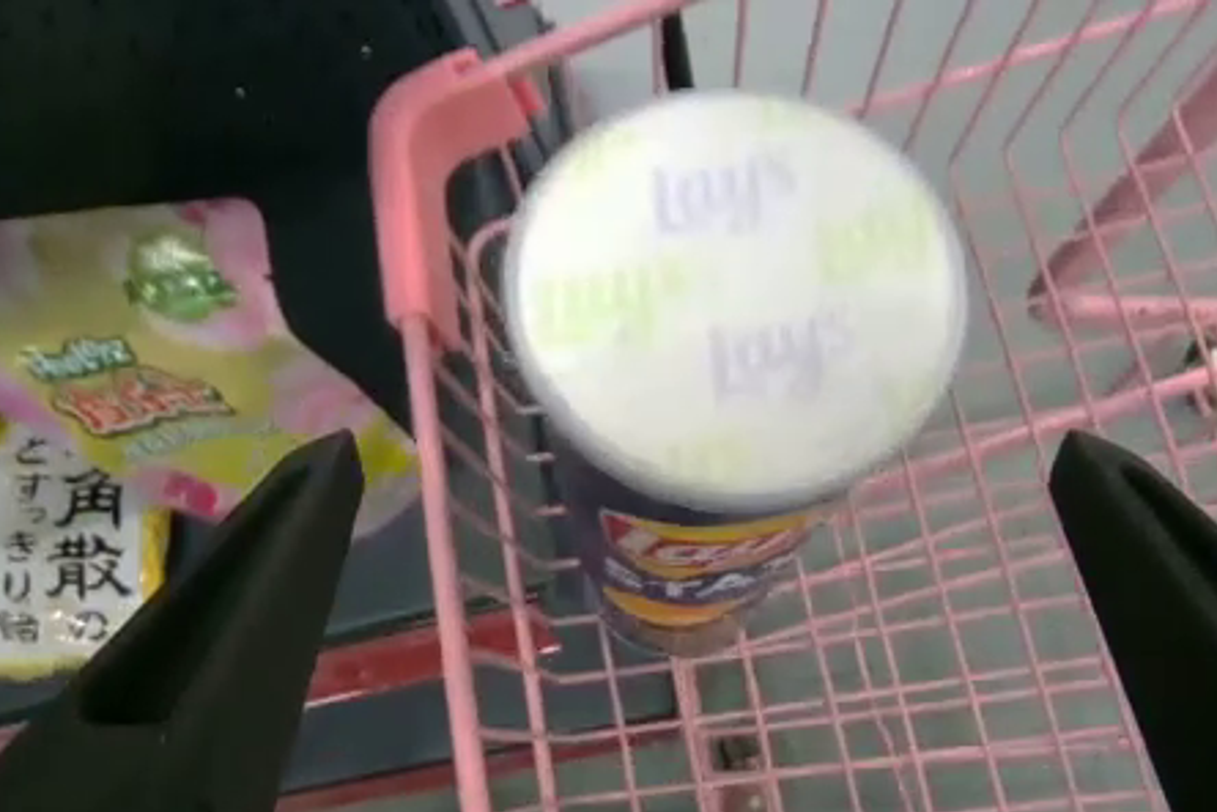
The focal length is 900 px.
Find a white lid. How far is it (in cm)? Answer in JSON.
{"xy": [735, 272], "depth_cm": 13.0}
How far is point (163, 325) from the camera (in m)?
0.32
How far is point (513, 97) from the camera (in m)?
0.27
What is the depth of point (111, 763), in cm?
7.3
